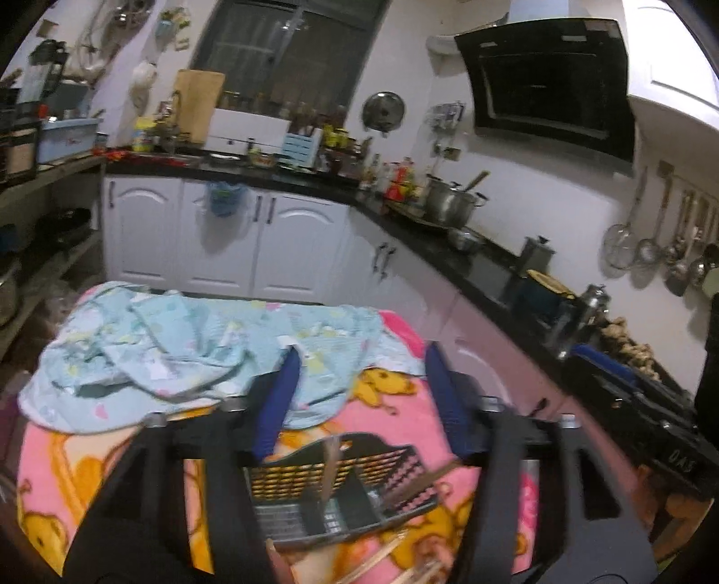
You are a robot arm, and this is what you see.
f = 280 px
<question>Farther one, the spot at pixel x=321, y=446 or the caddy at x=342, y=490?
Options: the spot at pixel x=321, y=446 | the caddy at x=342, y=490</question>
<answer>the caddy at x=342, y=490</answer>
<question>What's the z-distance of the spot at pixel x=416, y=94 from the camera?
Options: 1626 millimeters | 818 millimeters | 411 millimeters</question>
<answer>1626 millimeters</answer>
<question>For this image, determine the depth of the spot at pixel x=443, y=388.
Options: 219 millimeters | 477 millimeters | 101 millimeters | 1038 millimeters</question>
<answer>101 millimeters</answer>
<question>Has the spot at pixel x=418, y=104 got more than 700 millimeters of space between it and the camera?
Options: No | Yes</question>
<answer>Yes</answer>
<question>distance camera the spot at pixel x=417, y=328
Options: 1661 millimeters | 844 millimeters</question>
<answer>844 millimeters</answer>
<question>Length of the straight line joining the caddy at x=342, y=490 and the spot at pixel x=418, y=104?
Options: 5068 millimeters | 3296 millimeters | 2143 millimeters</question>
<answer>2143 millimeters</answer>
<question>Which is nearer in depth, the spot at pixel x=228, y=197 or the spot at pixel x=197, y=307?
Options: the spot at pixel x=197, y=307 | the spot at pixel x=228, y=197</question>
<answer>the spot at pixel x=197, y=307</answer>
